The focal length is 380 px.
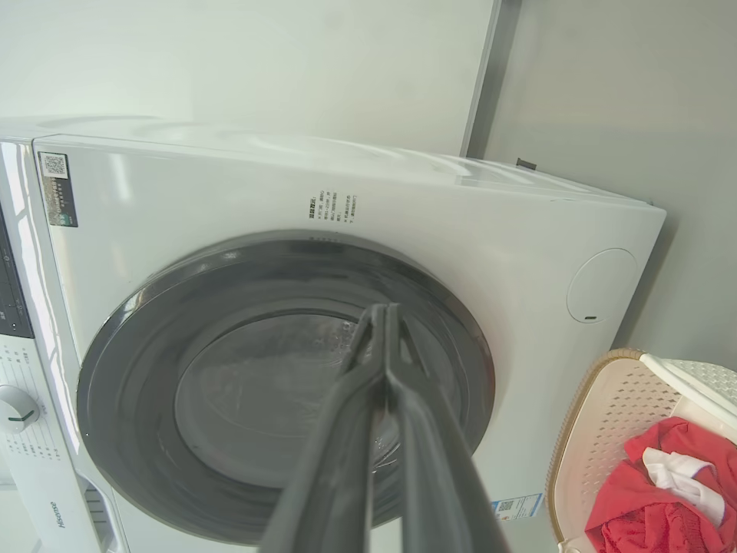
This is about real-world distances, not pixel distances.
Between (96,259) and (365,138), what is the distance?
2.363 ft

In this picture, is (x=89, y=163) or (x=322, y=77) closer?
(x=89, y=163)

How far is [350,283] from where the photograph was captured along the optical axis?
418 millimetres

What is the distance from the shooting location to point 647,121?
1.732 ft

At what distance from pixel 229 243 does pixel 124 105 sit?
71.9 centimetres

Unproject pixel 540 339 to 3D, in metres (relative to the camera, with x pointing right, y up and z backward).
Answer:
(0.234, -0.085, -0.494)

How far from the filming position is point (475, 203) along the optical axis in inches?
16.27

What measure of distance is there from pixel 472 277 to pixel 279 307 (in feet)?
0.74

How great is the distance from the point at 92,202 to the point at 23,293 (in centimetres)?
16.0

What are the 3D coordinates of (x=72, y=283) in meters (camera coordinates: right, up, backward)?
(-0.291, -0.007, -0.393)

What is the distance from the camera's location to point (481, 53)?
3.031 ft

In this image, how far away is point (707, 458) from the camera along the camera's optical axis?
359mm

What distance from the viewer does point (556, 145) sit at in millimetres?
757

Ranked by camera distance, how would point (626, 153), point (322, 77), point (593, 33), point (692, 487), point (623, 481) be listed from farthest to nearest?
1. point (322, 77)
2. point (593, 33)
3. point (626, 153)
4. point (623, 481)
5. point (692, 487)

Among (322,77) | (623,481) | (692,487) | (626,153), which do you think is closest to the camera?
(692,487)

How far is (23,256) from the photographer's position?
0.40 meters

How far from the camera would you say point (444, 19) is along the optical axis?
2.912 ft

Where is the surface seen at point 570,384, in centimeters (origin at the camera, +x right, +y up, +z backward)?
(30.3, -16.1, -53.3)

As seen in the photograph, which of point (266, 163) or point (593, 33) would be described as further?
point (593, 33)

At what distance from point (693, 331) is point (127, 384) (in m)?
0.67

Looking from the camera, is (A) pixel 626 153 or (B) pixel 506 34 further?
(B) pixel 506 34

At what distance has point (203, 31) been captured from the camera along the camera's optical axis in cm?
85.3

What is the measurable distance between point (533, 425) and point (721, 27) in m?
0.58
